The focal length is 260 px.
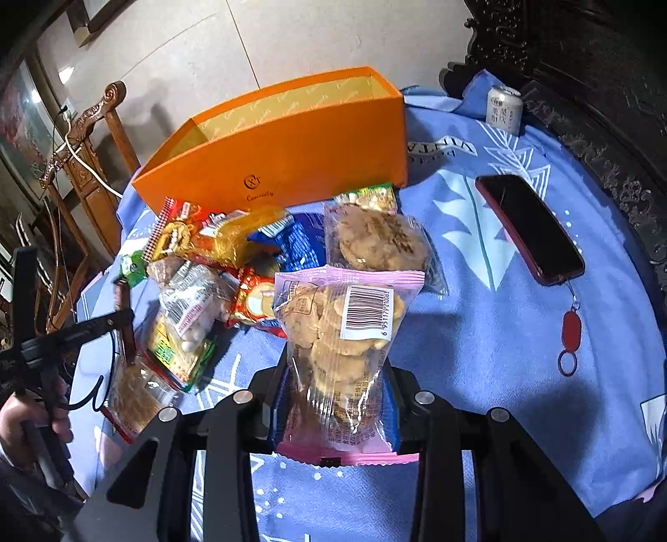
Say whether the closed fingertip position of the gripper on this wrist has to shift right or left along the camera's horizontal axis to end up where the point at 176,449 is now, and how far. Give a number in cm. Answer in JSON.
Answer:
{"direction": "left", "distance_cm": 4.5}

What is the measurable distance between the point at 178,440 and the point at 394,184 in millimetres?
296

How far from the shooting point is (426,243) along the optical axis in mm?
202

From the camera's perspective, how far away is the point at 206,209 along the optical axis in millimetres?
272

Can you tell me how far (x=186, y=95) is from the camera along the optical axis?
1.387 feet

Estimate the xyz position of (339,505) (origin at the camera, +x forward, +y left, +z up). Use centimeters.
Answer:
(12.8, -0.3, -15.2)

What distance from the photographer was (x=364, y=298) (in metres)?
0.114

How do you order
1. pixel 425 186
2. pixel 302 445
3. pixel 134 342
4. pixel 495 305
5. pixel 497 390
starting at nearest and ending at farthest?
pixel 302 445 → pixel 497 390 → pixel 495 305 → pixel 134 342 → pixel 425 186

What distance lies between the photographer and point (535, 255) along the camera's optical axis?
193mm

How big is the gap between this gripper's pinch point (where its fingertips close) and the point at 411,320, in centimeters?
8.8

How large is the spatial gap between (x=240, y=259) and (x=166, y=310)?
0.082m

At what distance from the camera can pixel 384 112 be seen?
0.200 meters

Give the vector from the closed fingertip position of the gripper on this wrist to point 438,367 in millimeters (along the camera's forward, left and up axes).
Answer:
(41, -75, -24)

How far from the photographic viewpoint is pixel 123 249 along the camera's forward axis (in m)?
0.368

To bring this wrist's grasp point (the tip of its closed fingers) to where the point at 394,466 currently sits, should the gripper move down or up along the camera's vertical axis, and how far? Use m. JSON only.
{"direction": "down", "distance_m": 0.087}

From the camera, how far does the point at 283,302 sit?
0.113 meters

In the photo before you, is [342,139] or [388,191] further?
[388,191]

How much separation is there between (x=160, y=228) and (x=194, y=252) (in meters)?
0.066

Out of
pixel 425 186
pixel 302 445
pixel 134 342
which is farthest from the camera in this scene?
pixel 425 186

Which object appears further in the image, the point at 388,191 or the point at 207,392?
the point at 388,191

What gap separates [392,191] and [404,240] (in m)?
0.095

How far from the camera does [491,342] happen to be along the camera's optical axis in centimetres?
17.0

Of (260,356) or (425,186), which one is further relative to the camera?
(425,186)

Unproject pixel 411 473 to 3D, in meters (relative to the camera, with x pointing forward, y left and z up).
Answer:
(0.133, -0.051, -0.127)

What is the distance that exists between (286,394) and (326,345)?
2.6cm

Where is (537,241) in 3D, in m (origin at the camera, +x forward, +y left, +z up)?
(0.199, -0.206, 0.043)

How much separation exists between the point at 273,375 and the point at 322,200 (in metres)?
0.244
